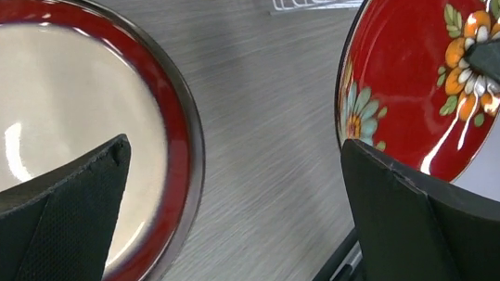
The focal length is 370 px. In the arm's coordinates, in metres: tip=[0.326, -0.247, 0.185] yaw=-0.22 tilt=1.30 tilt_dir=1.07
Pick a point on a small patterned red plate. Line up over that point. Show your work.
Small patterned red plate: pixel (409, 97)
Going straight down, the gripper lands at: (74, 175)
Error right in the image ≈ 0.119 m
Error up in the image ≈ 0.040 m
Image right, in the arm's axes = (cos(yaw), sin(yaw)) = (cos(-0.22), sin(-0.22)) = (0.976, -0.218)
Image up, in the arm's axes = (-sin(yaw), cos(yaw)) = (0.218, 0.976)
Move = error right · image right + error up · image up = 0.119 · (0.976, -0.218) + 0.040 · (0.218, 0.976) = (0.125, 0.013) m
New position = tip + move = (0.326, -0.247) + (0.125, 0.013) = (0.451, -0.234) m
Distance to move = √(0.125² + 0.013²) = 0.126 m
Lined up before the move (within 0.02 m)? 0.126 ≥ 0.02, so no
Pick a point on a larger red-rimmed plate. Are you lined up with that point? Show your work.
Larger red-rimmed plate: pixel (55, 74)
Going straight down, the gripper lands at: (74, 175)
Error right in the image ≈ -0.033 m
Error up in the image ≈ 0.059 m
Image right, in the arm's axes = (cos(yaw), sin(yaw)) = (cos(-0.22), sin(-0.22)) = (0.976, -0.218)
Image up, in the arm's axes = (-sin(yaw), cos(yaw)) = (0.218, 0.976)
Move = error right · image right + error up · image up = -0.033 · (0.976, -0.218) + 0.059 · (0.218, 0.976) = (-0.019, 0.065) m
New position = tip + move = (0.326, -0.247) + (-0.019, 0.065) = (0.307, -0.182) m
Distance to move = √((-0.019)² + 0.065²) = 0.068 m
Lined up (within 0.02 m)? 0.068 ≥ 0.02, so no
